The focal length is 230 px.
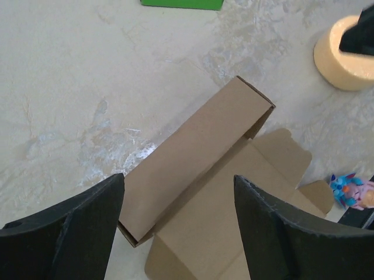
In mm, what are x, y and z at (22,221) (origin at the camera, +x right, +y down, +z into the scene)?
(-57, 27, 76)

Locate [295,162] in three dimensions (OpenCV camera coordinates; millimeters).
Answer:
(147, 29, 316)

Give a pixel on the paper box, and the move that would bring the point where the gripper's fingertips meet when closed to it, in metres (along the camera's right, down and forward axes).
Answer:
(193,158), offset (0.010, -0.010, 0.058)

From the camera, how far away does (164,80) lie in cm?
32.4

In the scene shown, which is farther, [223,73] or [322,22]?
[322,22]

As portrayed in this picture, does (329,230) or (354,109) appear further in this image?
(354,109)

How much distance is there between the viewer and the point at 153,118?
31.0 cm

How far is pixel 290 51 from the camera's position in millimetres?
357

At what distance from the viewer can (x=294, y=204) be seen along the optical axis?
0.30 meters

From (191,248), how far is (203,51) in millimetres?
276

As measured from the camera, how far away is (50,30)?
0.32m

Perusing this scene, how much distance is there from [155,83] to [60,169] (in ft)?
0.55

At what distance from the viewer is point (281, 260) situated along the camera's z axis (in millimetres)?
73

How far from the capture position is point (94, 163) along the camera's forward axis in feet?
0.94

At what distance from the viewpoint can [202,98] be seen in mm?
324

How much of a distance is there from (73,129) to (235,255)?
26.1cm

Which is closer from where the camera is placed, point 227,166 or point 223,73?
point 227,166

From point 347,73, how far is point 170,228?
1.052 ft
